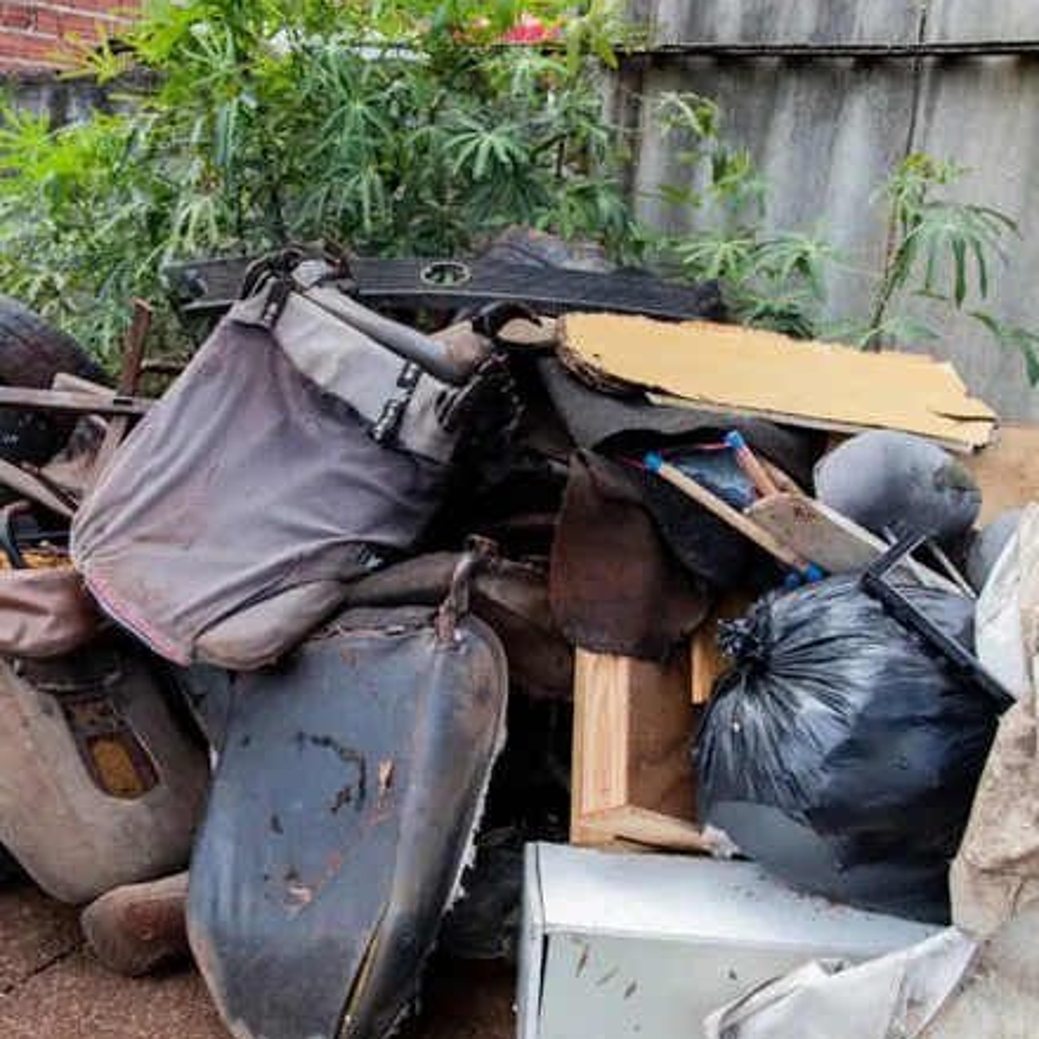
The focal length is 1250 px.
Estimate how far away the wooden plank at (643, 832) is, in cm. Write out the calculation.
Opposite edges: (575, 823), (713, 850)
Real size ≈ 23.2 cm
Size in pixels = √((713 − 575)² + (850 − 823)²) = 141 px
Distance from the camera = focal length × real size / size in pixels = 1250 × 23.2 / 141 = 205.7 cm
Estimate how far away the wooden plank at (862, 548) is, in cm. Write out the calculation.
Opposite edges: (783, 493), (957, 590)
Real size ≈ 32.0 cm
Size in pixels = √((957 − 783)² + (590 − 493)²) = 199 px
Distance from the camera = focal length × real size / size in pixels = 1250 × 32.0 / 199 = 201.0 cm
